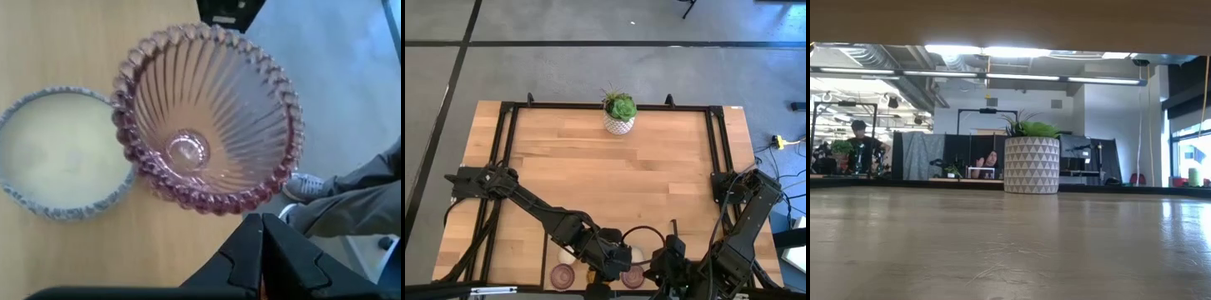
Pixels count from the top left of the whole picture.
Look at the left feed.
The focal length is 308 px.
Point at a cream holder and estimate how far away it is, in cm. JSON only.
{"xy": [61, 150], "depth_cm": 14.9}
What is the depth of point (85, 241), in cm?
16.2
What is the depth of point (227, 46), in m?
0.117
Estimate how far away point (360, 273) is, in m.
1.246
